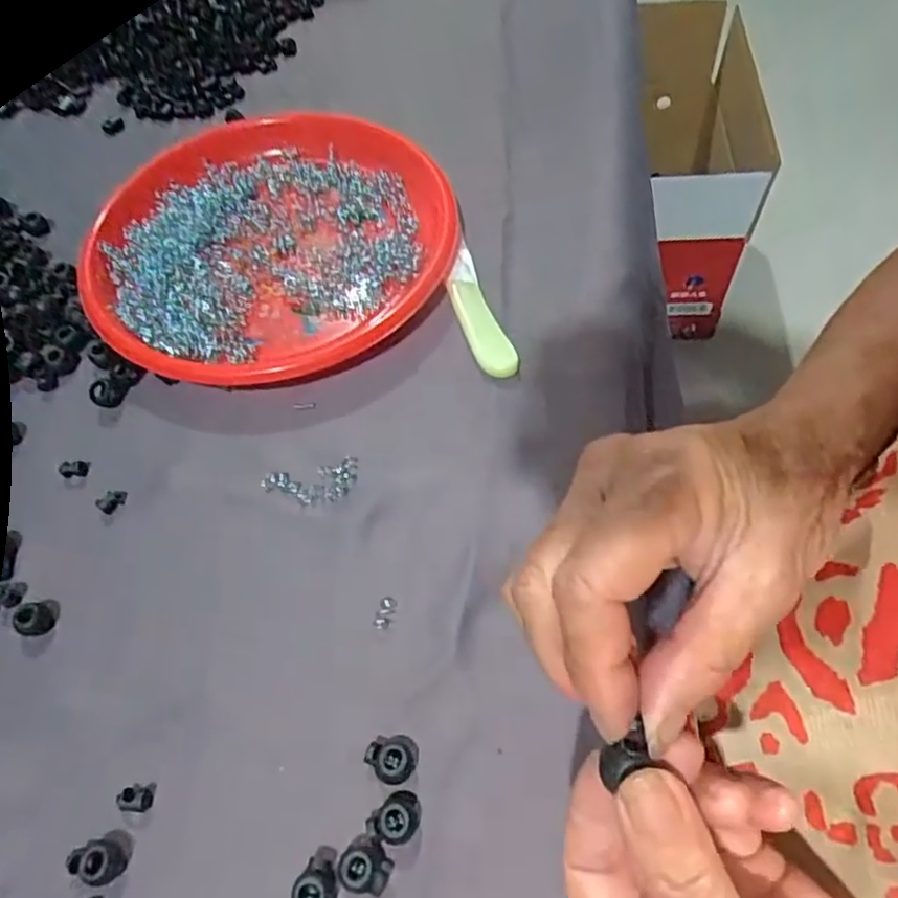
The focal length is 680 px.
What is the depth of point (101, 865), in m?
0.261
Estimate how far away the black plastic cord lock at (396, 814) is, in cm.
26.8
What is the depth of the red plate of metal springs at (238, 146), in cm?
42.4
